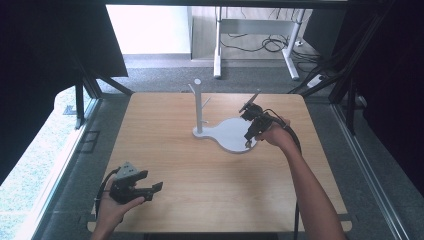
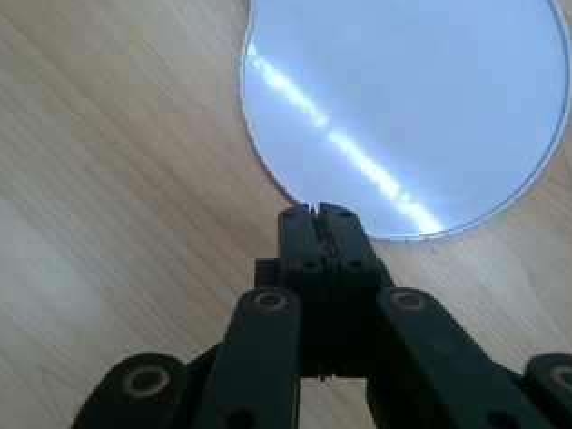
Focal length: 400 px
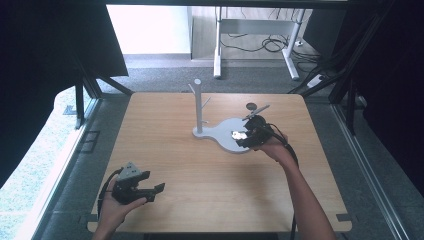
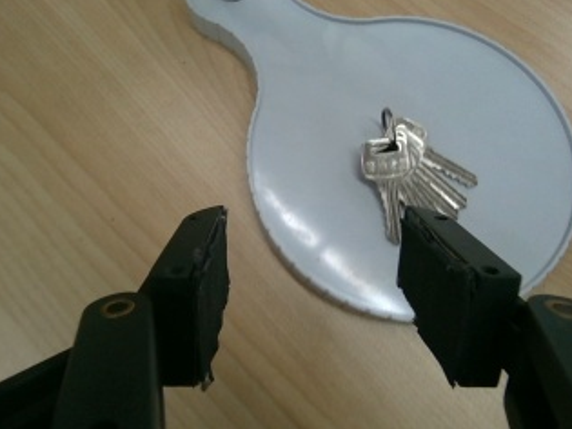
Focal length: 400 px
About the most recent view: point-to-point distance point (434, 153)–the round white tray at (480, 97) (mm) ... 43
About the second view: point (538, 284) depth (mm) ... 215
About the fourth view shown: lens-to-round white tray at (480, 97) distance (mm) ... 213
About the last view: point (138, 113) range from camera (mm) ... 224
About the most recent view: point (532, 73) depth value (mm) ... 213
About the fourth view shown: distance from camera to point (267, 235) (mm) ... 203
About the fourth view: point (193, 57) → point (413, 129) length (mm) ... 134
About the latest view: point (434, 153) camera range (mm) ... 204
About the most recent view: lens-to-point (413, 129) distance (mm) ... 208
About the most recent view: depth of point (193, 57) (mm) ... 235
